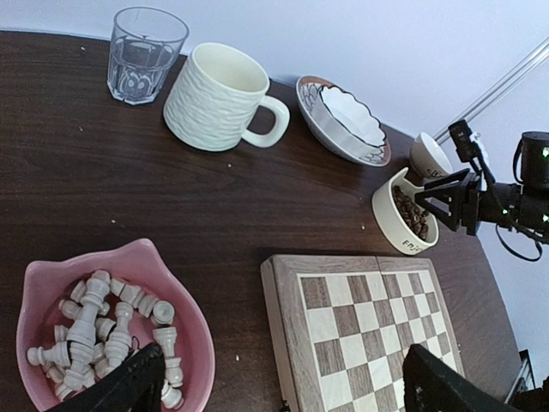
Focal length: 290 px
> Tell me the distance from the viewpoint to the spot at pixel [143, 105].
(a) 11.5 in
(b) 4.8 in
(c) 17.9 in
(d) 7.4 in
a
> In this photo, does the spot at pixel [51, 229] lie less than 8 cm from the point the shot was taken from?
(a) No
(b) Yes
a
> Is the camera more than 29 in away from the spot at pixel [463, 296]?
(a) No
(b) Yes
a
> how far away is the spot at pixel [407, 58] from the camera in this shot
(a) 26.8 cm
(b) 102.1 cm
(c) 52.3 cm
c
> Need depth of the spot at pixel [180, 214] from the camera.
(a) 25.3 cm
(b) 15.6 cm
a
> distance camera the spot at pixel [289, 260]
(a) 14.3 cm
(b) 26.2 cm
b
